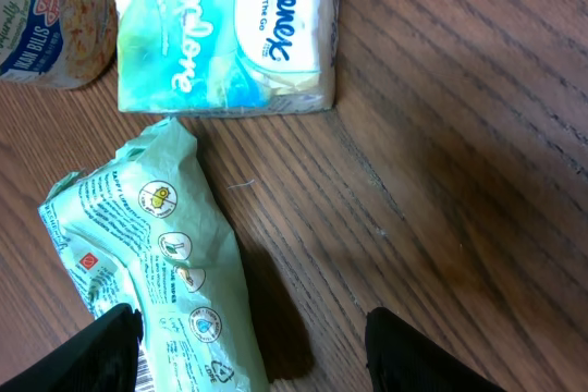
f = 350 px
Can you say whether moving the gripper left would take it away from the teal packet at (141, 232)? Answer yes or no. no
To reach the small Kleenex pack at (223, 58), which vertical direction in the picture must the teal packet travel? up
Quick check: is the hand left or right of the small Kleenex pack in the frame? right
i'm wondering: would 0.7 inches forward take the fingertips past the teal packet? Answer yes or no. no
